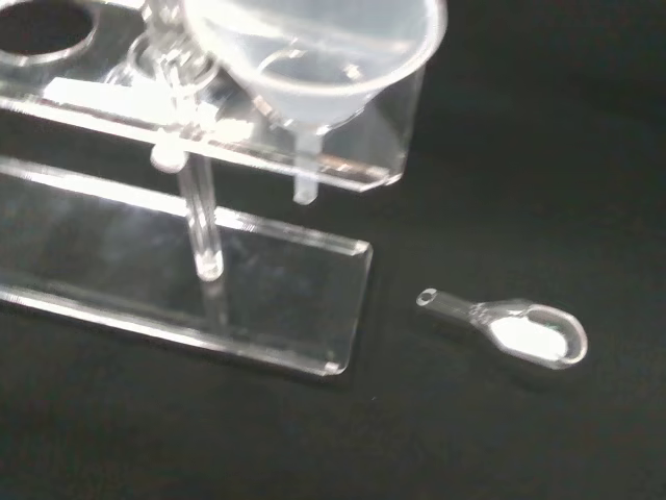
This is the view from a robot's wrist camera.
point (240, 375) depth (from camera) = 38 centimetres
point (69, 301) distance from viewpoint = 40 centimetres
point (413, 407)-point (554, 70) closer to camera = Point (413, 407)
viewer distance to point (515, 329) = 41 centimetres
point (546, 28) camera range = 58 centimetres
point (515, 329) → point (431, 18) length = 24 centimetres
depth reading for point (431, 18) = 23 centimetres
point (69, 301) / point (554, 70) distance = 43 centimetres
